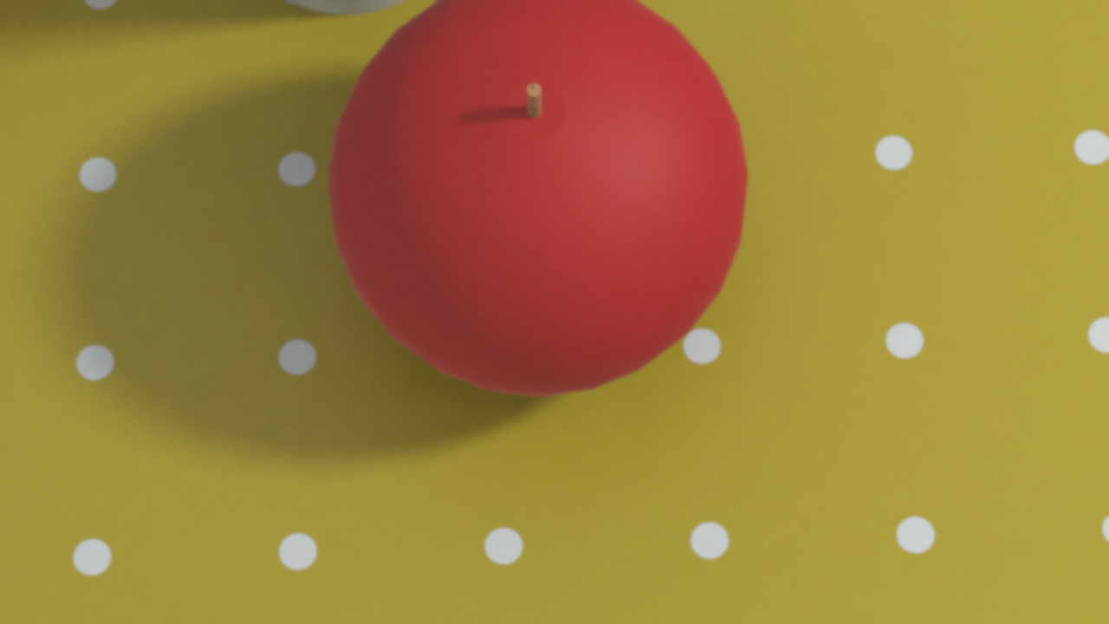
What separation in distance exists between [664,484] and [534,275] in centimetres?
7.1

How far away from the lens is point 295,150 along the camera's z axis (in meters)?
0.80

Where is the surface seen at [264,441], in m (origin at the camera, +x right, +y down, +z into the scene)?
(-0.056, 0.025, 0.775)

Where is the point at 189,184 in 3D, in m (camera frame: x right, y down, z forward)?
(-0.072, -0.025, 0.793)

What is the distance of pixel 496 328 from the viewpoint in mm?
725

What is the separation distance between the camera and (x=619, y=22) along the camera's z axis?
0.73m

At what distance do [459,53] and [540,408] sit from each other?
84 millimetres

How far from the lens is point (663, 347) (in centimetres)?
74.4

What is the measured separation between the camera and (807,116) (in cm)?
79.6

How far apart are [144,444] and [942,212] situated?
16.3cm

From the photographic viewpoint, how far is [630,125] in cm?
72.1

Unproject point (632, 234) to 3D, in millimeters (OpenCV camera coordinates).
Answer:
(14, -14, 720)

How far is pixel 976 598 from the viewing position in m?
0.76

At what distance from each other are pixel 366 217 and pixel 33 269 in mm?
89

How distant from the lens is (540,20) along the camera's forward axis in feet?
2.39

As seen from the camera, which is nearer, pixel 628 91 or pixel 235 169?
pixel 628 91

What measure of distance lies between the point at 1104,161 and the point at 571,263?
131 mm

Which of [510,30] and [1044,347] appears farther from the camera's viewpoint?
[1044,347]

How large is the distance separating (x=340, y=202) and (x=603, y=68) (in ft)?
0.18

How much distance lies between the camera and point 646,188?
72.0 centimetres

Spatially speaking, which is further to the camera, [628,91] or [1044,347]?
[1044,347]
